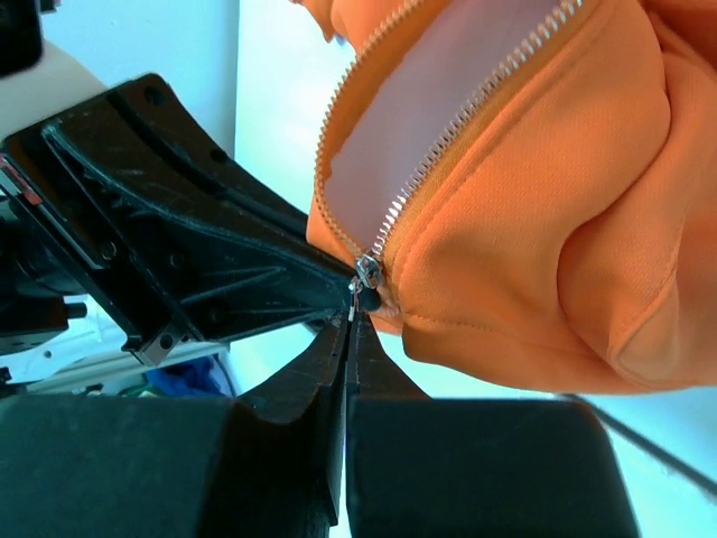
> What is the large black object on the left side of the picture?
It looks like another robot gripper or arm, with its tip reaching toward the middle of the picture.
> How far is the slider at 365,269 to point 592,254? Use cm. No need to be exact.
It's about 7 centimeters.
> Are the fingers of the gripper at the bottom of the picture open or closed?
Closed, or nearly so
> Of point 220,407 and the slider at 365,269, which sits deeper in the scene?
The slider at 365,269 is further.
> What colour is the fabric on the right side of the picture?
Orange
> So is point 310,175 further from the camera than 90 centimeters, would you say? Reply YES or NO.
NO
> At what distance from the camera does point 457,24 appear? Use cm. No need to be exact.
It's 13 centimeters away.
